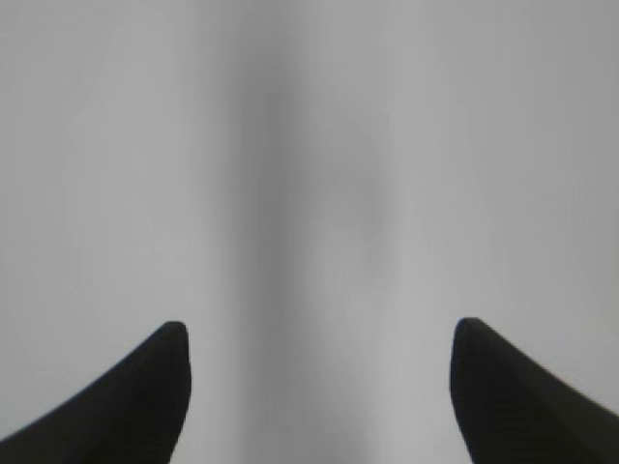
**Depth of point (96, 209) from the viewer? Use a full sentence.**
The photo places point (96, 209) at a depth of 0.374 m.

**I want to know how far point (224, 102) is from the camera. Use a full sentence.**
From the lens, point (224, 102) is about 0.364 m away.

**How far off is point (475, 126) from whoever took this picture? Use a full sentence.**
Looking through the camera, point (475, 126) is about 0.345 m away.

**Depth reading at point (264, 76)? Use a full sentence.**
From the lens, point (264, 76) is about 0.361 m away.

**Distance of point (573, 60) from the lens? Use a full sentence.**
The estimated depth of point (573, 60) from the camera is 0.338 m.

